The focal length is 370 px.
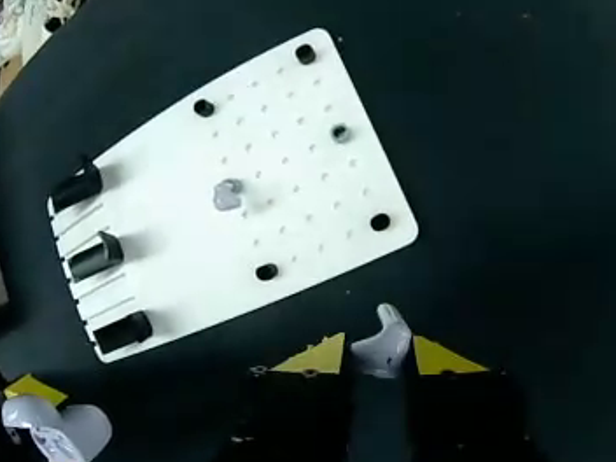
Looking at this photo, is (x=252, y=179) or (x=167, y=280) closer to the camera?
(x=252, y=179)

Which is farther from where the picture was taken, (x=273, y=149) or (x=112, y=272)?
(x=112, y=272)

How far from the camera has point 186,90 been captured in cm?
26.2

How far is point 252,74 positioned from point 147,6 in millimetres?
149

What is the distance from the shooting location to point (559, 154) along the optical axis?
20.3cm

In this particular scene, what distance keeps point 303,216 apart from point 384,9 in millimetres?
157

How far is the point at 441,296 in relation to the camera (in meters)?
0.228

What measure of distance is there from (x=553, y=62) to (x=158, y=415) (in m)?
0.434

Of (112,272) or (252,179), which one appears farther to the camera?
(112,272)

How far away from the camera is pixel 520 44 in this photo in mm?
203

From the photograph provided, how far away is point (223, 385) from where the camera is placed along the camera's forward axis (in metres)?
0.269

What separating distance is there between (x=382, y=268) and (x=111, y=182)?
0.224m

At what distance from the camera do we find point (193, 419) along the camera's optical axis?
11.01 inches

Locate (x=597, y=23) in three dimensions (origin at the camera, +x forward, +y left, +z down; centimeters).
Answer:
(18.5, -21.7, -16.0)

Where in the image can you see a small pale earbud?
(384, 336)

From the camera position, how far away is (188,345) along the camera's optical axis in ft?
0.896

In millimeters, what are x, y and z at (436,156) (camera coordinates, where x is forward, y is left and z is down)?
(223, -82, -48)

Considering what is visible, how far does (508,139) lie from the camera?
0.211 metres
